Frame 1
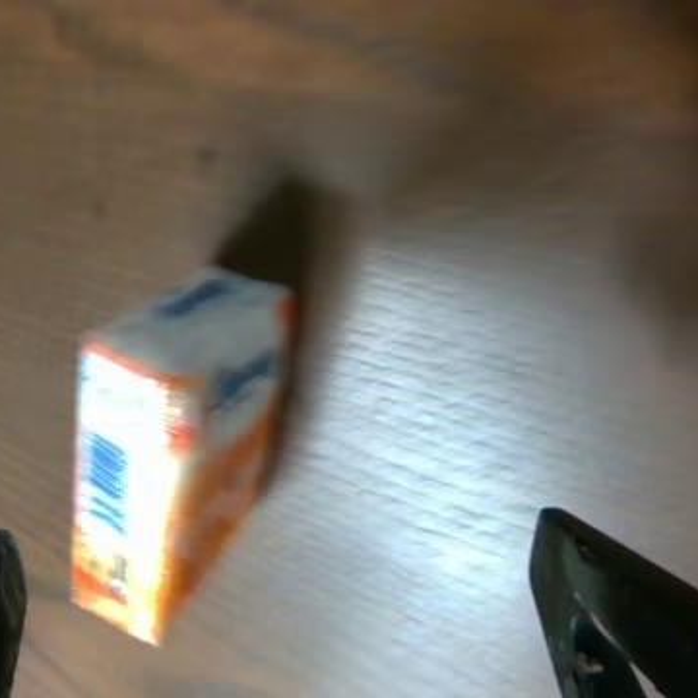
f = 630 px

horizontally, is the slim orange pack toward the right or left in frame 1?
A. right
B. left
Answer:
B
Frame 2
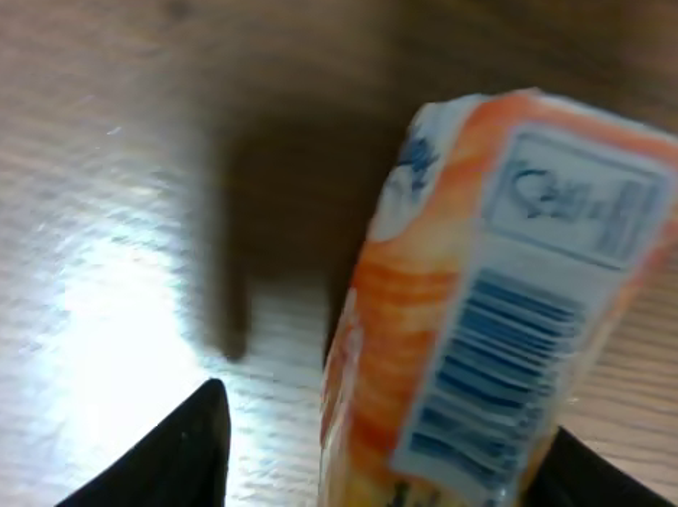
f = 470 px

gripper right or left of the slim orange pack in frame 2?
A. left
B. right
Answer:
A
